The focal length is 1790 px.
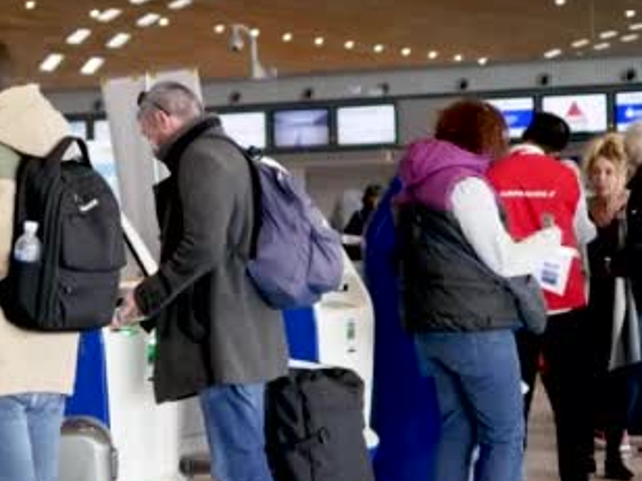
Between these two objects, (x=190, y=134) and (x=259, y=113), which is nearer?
(x=190, y=134)

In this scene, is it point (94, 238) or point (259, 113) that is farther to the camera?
point (259, 113)

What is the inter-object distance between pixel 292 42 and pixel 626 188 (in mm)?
23110

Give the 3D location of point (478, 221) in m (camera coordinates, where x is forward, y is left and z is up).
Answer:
(5.21, -0.46, 0.05)

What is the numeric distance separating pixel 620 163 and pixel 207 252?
3.48 meters

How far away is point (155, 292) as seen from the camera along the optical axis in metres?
4.61

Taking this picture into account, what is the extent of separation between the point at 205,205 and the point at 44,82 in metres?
28.8

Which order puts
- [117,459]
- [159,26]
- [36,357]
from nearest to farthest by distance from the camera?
1. [36,357]
2. [117,459]
3. [159,26]

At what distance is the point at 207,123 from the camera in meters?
4.81

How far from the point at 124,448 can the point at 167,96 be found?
1.08 m

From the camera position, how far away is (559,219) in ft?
20.9

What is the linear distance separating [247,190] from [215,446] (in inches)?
27.2

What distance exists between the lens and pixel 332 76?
60.0 ft

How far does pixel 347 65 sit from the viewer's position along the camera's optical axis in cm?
3433

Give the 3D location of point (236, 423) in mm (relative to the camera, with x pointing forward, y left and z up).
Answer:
(4768, 224, -487)

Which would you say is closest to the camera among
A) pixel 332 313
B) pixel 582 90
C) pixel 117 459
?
pixel 117 459

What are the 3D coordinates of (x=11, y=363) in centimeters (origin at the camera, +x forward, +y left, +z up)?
(369, 64, -25)

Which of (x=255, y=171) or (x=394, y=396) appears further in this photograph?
(x=394, y=396)

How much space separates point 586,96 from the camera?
15580 mm

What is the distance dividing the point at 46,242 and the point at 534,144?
10.6 feet

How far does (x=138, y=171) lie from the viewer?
678 cm

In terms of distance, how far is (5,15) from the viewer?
25.8m

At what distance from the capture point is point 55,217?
12.2ft
